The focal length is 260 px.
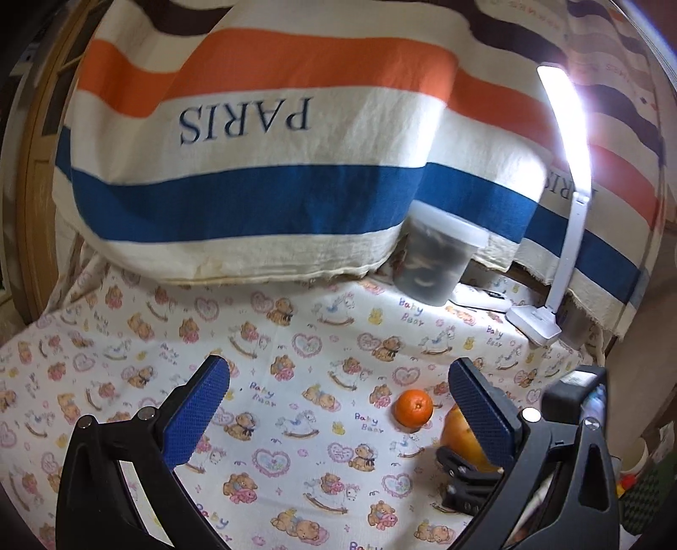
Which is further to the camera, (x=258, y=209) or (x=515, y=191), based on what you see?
(x=515, y=191)

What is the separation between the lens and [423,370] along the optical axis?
1.009ft

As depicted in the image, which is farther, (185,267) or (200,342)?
(200,342)

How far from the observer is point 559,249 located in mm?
303

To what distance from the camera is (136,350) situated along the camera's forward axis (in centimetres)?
25.8

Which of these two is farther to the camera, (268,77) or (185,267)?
(185,267)

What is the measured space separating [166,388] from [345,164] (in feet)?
0.966

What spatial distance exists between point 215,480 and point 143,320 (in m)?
0.234

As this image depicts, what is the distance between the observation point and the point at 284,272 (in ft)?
0.784

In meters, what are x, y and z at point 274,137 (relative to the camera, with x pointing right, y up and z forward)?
(-0.055, 0.127, 0.198)

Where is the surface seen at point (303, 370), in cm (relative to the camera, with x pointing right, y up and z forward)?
(-4.2, -10.9, 30.9)

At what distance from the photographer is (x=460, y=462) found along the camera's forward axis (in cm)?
16.7

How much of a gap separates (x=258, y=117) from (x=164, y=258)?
0.159 m

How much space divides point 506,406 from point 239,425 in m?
0.247

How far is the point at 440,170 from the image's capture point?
0.299 metres

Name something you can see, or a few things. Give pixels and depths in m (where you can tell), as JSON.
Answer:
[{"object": "lit white desk lamp", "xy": [575, 141]}, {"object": "clear lidded jar", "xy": [436, 254]}, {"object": "held apple", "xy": [461, 440], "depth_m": 0.200}]

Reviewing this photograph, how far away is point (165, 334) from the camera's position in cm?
28.7

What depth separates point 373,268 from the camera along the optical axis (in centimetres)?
27.6
